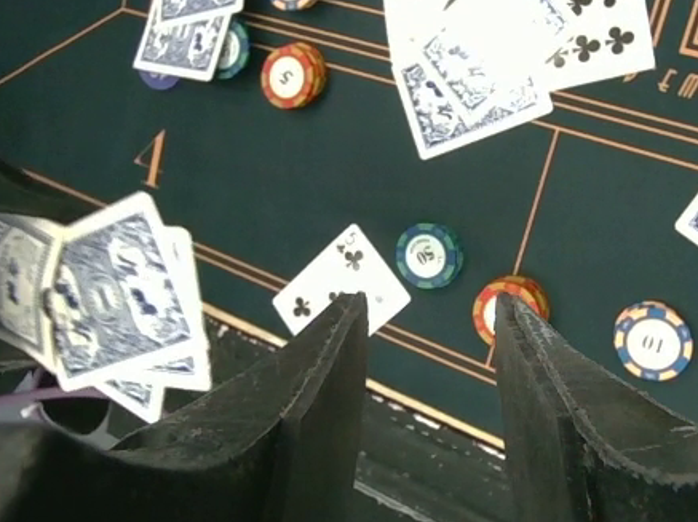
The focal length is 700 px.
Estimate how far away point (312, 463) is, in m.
0.083
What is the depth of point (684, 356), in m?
0.370
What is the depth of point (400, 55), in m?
0.431
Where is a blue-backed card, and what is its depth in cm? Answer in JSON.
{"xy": [122, 299], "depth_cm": 26.8}
